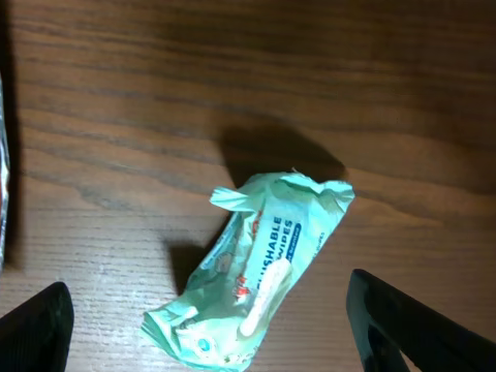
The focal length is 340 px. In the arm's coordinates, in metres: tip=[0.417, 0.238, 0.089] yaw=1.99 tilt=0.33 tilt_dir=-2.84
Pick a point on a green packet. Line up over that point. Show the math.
Green packet: at (209, 327)
Going straight down, the gripper lands at: (194, 229)
Gap right in the image ≈ 0.006 m
Gap up in the image ≈ -0.038 m
Image right, in the arm's axes = (cos(yaw), sin(yaw)) = (cos(1.99), sin(1.99)) = (-0.407, 0.913)
Image up, in the arm's axes = (-sin(yaw), cos(yaw)) = (-0.913, -0.407)
Move = gap right · image right + gap up · image up = 0.006 · (-0.407, 0.913) + (-0.038) · (-0.913, -0.407) = (0.032, 0.021) m
Target = tip + move = (0.417, 0.238) + (0.032, 0.021) = (0.449, 0.259) m
Length of the move = √(0.032² + 0.021²) = 0.038 m
Lined up before moving (within 0.02 m)? 0.038 ≥ 0.02, so no
